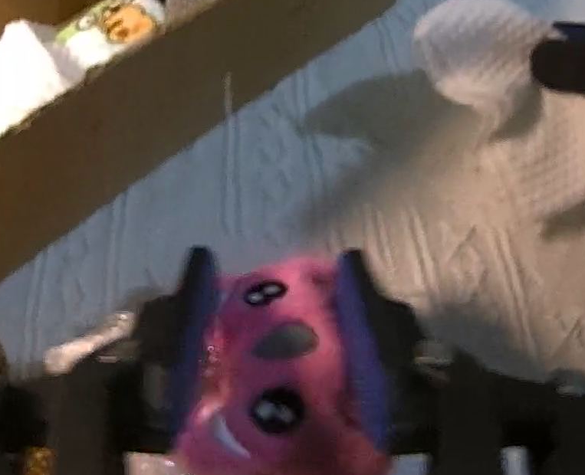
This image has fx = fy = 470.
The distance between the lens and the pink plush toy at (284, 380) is 9.6 centimetres.
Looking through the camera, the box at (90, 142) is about 12.8 centimetres away.
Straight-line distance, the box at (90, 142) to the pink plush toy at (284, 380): 8.7 centimetres.
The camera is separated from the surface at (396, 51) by 19.7 centimetres.
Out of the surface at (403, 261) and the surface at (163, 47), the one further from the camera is the surface at (403, 261).
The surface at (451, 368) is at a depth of 8.0 centimetres.
